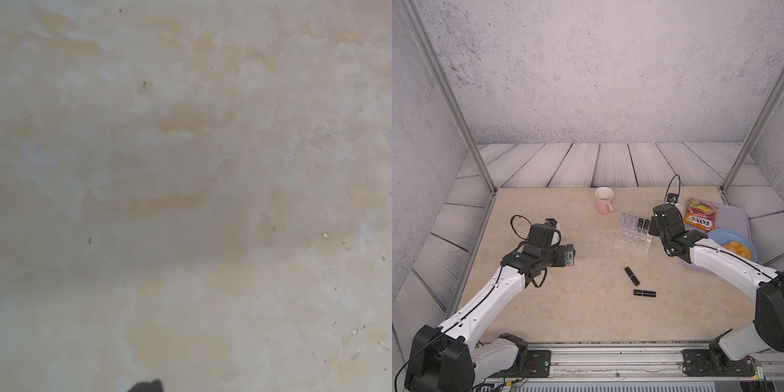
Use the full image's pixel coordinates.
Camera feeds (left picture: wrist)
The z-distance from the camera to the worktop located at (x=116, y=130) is 257mm.
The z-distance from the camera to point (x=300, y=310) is 223mm.
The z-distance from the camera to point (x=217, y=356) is 222mm.
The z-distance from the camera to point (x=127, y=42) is 270mm.
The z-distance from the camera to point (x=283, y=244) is 232mm.
